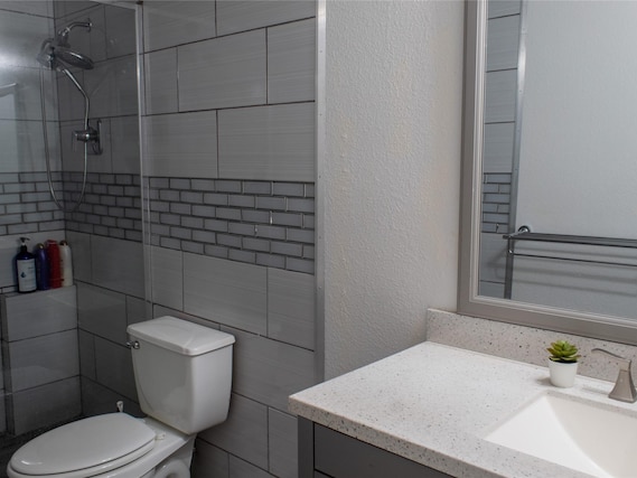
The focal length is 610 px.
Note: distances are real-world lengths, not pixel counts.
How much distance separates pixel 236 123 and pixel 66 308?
3.34ft

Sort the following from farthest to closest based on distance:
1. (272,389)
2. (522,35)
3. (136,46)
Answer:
(136,46)
(272,389)
(522,35)

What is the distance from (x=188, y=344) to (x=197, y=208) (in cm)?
48

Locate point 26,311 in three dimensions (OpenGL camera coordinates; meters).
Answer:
(-1.07, -0.27, -2.22)

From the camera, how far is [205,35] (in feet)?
6.70

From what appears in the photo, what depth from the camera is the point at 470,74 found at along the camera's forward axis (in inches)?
58.9

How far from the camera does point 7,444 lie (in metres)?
2.14

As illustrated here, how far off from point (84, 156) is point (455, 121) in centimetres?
144

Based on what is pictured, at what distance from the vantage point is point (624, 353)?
4.26 feet

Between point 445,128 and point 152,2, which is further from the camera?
point 152,2

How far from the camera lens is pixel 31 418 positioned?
2.23m

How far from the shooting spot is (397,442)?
1063 millimetres

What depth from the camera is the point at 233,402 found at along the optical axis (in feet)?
6.86

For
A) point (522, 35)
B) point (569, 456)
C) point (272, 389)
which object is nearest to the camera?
point (569, 456)

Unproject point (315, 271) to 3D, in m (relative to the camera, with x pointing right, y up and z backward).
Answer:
(-0.01, -0.09, -1.76)

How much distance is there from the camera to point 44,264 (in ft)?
7.42

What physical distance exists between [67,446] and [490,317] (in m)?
1.32

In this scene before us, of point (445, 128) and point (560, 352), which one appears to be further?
point (445, 128)

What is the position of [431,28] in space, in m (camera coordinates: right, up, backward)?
(0.28, 0.52, -1.53)

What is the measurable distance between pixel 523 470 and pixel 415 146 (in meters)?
0.87

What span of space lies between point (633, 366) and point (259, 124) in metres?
1.20

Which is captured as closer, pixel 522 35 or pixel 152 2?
pixel 522 35

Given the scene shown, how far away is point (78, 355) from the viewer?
2362 mm
